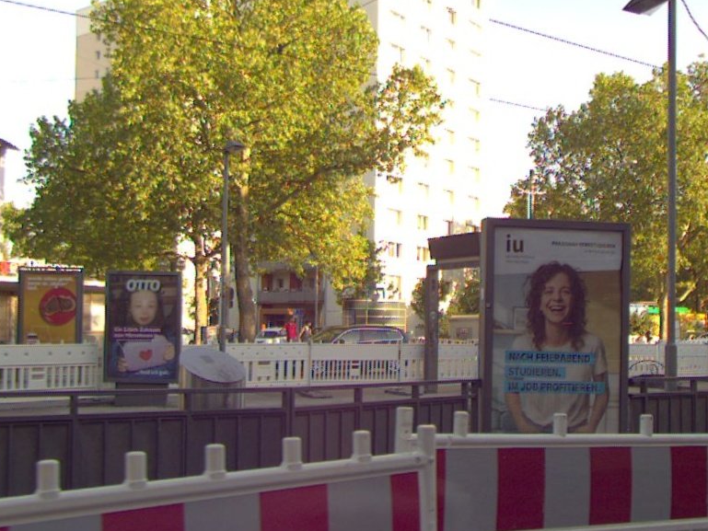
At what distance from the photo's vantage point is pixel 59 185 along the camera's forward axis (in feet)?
155

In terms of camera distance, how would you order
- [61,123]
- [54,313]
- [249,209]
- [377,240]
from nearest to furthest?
[54,313]
[249,209]
[61,123]
[377,240]

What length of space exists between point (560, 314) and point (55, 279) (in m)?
15.6

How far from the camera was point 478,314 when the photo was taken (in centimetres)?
770

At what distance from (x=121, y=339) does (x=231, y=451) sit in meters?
10.4

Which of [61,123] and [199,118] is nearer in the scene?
[199,118]

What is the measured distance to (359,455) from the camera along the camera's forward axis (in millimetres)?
6620

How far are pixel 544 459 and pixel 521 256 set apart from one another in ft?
5.57

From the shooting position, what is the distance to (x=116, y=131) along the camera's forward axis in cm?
4161

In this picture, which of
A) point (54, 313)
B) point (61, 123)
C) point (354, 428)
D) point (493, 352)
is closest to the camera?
point (354, 428)

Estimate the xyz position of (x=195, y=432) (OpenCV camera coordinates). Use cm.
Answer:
(-99, 101, 568)

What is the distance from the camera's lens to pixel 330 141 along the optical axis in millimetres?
37816

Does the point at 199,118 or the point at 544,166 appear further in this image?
the point at 544,166

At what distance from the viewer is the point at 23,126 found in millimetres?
43205

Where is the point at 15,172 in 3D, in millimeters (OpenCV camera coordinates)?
(-16522, -4349, 45012)

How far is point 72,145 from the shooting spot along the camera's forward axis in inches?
1684

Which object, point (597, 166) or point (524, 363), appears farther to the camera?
point (597, 166)

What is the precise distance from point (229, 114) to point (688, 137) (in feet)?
92.2

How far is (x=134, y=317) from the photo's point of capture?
15.7 meters

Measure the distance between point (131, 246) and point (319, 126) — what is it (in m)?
11.1

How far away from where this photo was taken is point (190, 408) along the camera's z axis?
5.66m

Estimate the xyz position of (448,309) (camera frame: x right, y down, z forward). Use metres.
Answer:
(7.60, 3.45, 72.07)

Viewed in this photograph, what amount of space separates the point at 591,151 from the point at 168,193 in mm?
29778
